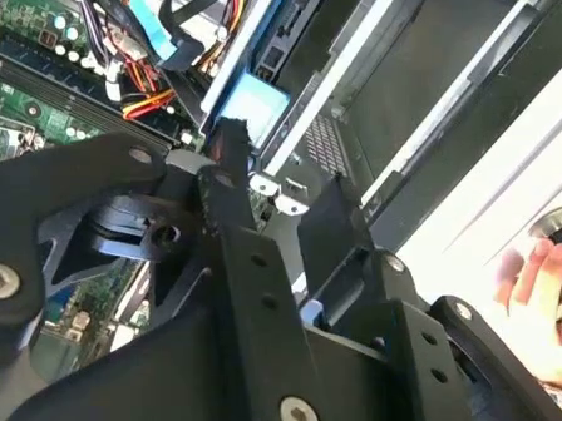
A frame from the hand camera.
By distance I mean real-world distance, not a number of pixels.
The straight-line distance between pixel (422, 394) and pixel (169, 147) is 30.6 cm.
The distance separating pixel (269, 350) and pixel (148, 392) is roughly 1.7 cm.
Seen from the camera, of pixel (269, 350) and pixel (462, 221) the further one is pixel (462, 221).
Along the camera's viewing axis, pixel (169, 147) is 35.7 cm out.
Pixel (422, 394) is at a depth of 7.8 cm.
